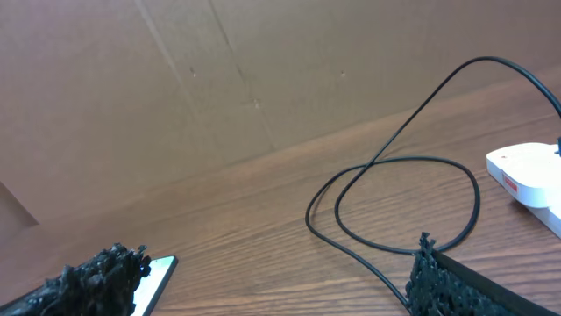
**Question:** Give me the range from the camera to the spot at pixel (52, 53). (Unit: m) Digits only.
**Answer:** 0.634

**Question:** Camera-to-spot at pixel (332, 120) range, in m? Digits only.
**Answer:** 0.613

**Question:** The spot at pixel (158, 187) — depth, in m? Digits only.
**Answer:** 0.755

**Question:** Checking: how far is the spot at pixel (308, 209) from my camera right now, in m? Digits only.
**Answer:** 0.392

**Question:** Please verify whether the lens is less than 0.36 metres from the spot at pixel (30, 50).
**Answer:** no

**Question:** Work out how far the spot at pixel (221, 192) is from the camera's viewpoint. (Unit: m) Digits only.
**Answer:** 0.581

